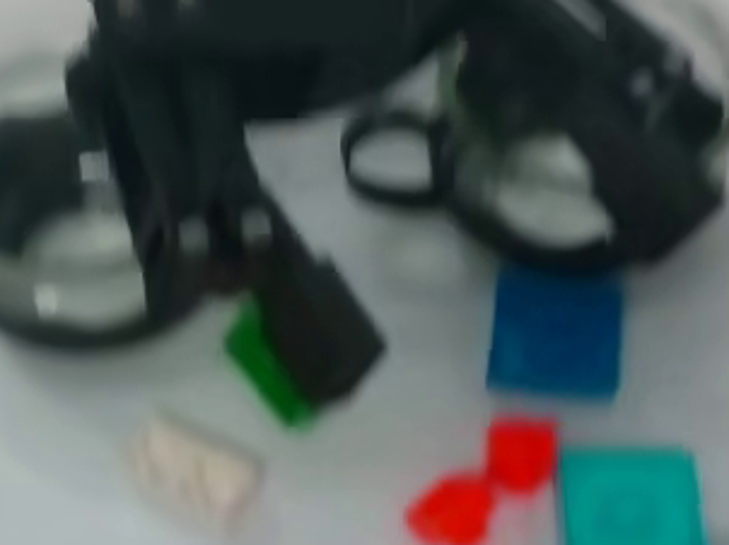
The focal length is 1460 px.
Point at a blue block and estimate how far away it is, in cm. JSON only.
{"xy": [553, 321], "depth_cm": 36.8}
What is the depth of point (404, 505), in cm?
35.5
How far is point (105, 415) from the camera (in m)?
0.373
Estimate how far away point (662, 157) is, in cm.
30.1
